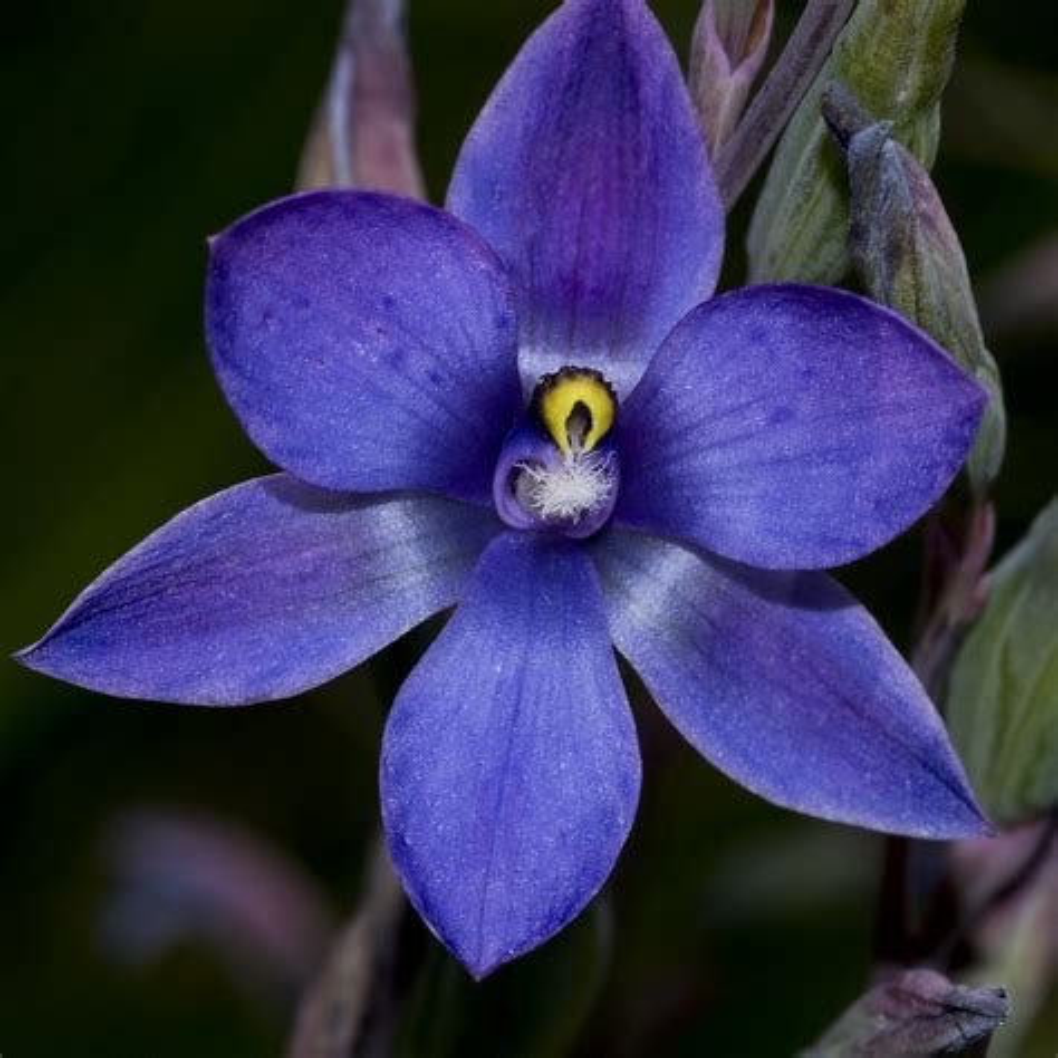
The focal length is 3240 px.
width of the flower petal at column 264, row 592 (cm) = 0.7
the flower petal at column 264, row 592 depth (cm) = 11.5
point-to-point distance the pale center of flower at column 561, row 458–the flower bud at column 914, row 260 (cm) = 1.5
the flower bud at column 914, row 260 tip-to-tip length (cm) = 1.5
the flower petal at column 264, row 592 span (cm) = 1.8
